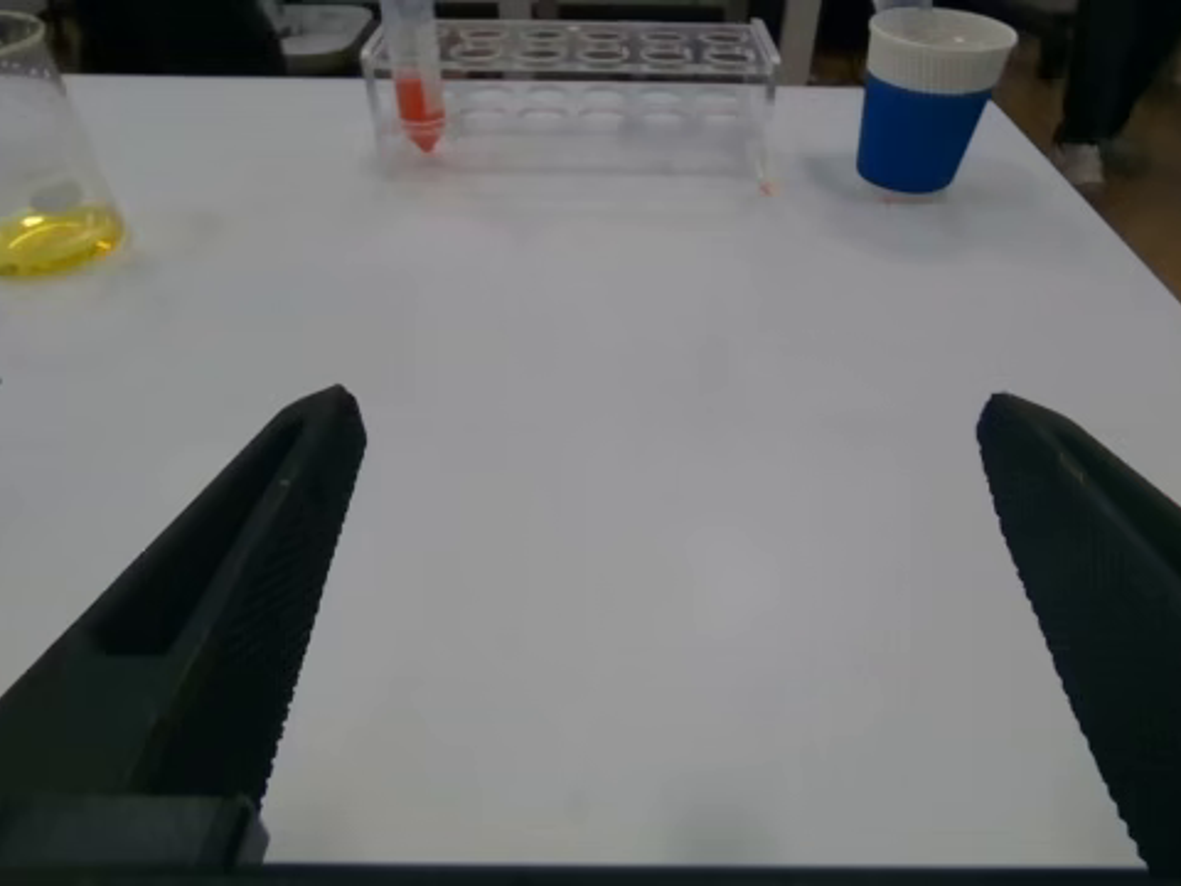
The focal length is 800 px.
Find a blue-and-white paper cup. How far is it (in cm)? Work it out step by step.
Location: (938, 62)
Endpoints: (866, 96), (981, 107)
Span in the image = √((981 − 866)² + (107 − 96)²) = 116 px
Actual span ≈ 6.2 cm
Depth = focal length × actual span ÷ span in the image = 800 × 6.2 ÷ 116 = 42.8 cm
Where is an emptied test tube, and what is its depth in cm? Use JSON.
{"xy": [417, 35], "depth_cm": 44.8}
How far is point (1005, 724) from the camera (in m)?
0.241
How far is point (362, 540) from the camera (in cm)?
28.9
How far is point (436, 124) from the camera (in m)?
0.481
